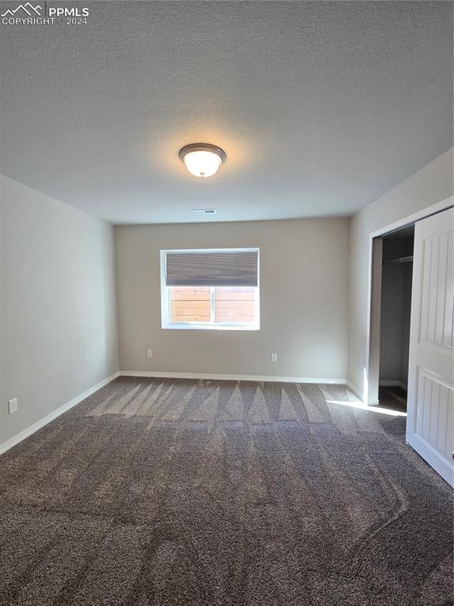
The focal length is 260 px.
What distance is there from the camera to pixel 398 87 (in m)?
1.31

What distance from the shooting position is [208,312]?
436cm

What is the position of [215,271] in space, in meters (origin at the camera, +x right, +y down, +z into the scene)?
(-0.18, -0.52, 4.23)

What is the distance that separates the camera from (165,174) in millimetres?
2312

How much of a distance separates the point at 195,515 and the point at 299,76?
101 inches

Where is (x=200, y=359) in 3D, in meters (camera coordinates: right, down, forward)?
(-0.43, 0.93, 4.24)

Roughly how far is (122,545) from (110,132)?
2.53 meters

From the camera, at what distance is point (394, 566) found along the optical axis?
1.37 m

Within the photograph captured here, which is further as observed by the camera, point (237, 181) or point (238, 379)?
point (238, 379)

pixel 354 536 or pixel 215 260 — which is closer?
pixel 354 536

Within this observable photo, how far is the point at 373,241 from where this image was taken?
10.3 feet

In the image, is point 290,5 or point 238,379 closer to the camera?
point 290,5

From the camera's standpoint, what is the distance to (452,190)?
189cm

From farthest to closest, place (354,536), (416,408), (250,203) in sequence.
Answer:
1. (250,203)
2. (416,408)
3. (354,536)

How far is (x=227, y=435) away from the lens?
262cm

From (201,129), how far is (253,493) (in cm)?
252

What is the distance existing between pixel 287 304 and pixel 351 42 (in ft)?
10.4

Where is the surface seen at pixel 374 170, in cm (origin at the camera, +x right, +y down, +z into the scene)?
(129, -116, 226)

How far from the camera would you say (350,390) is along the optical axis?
12.2 ft

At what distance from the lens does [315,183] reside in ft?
8.36

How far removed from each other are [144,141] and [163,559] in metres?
2.56

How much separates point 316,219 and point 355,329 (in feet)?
5.61

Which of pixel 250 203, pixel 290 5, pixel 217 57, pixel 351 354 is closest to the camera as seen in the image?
pixel 290 5
